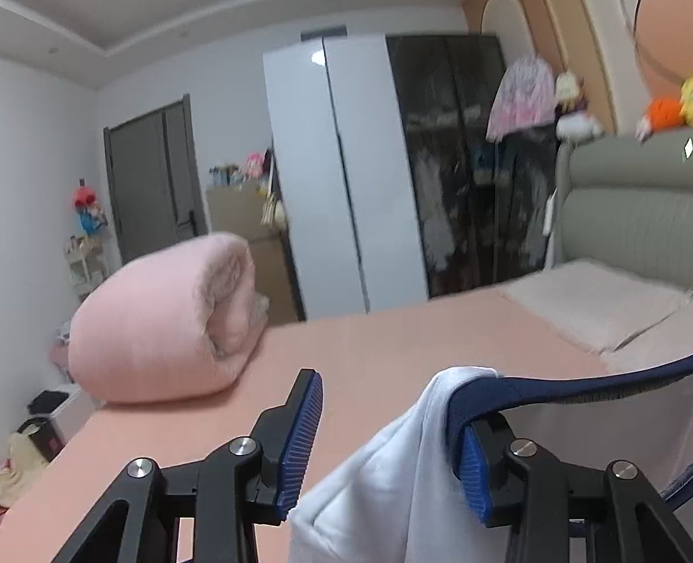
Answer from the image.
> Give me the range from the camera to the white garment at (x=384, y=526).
0.12 m.
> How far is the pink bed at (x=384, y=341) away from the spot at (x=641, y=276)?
0.98 m.
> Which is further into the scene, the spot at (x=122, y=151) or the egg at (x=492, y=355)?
Not found.
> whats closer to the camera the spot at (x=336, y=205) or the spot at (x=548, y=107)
The spot at (x=548, y=107).
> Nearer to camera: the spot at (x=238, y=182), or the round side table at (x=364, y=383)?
Can't see any round side table.
